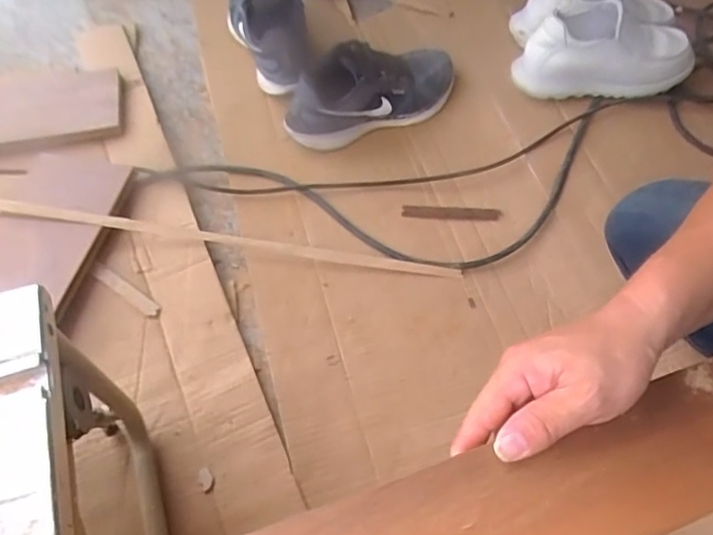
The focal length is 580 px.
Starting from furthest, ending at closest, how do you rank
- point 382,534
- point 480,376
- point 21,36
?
point 21,36
point 480,376
point 382,534

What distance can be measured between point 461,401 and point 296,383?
0.647 feet

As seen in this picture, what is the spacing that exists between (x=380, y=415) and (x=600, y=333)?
37.4 cm

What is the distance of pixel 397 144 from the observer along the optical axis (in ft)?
3.084

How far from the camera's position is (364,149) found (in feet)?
3.013

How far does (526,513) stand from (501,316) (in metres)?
0.425

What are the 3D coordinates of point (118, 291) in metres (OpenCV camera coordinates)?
(-0.301, 0.030, 0.750)

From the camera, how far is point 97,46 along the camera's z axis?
1021 mm

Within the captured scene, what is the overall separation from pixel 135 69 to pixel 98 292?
0.415 m

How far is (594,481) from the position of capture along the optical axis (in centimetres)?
33.3

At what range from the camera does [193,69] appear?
1.003m

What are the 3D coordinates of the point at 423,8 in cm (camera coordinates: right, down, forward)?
(12.2, -46.5, 102.8)

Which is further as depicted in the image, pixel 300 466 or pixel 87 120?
pixel 87 120

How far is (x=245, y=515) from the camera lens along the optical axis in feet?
2.002

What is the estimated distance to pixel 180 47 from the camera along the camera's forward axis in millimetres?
1049

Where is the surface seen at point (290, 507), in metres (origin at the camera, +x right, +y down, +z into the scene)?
(-0.068, 0.252, 0.610)

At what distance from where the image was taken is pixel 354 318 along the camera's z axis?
2.413 feet

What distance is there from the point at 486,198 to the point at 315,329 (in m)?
0.319

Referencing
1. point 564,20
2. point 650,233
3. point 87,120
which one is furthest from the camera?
point 87,120

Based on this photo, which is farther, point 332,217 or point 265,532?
point 332,217

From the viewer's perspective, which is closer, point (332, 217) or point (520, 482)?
point (520, 482)

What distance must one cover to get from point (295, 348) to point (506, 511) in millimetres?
423

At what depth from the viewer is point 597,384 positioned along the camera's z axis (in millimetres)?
326
